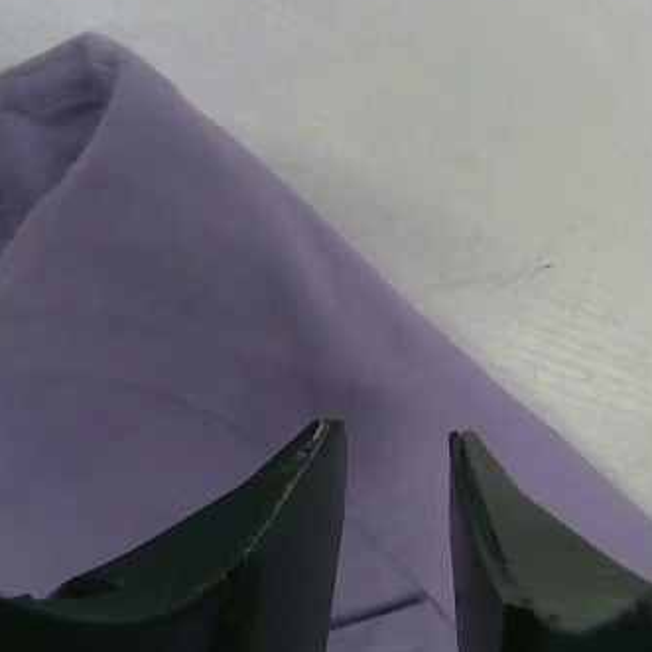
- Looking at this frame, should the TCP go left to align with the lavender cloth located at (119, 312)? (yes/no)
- yes
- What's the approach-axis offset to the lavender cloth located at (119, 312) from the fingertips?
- 3.6 centimeters
